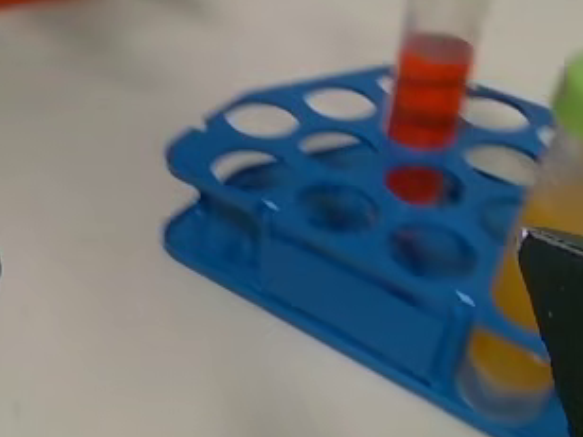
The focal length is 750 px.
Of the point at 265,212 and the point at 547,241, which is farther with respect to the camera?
the point at 265,212

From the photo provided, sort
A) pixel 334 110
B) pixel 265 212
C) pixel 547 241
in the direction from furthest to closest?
pixel 334 110 > pixel 265 212 > pixel 547 241

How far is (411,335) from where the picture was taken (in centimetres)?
24.5

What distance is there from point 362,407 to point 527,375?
0.174 feet

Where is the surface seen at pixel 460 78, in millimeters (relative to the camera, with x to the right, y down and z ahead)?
(60, -50, 279)

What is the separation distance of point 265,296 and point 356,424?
58 mm

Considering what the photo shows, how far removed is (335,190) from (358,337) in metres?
0.053

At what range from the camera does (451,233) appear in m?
0.260

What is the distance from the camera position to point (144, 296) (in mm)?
282

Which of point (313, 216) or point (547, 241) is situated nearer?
point (547, 241)

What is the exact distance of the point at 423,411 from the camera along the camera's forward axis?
25.3 centimetres

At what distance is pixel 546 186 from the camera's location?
0.663 ft

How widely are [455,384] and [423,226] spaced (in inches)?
2.09

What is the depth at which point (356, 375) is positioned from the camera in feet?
0.860

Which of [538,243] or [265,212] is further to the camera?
[265,212]

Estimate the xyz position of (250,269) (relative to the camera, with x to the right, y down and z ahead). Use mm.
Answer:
(-16, 20, 288)

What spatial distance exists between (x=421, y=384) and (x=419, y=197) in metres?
0.068

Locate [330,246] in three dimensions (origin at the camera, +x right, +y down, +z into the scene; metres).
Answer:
(0.012, 0.009, 0.246)

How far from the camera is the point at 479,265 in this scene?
244 millimetres

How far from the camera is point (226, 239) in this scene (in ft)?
0.992

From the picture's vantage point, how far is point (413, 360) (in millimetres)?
250

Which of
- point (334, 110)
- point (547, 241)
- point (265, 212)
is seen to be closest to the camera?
point (547, 241)
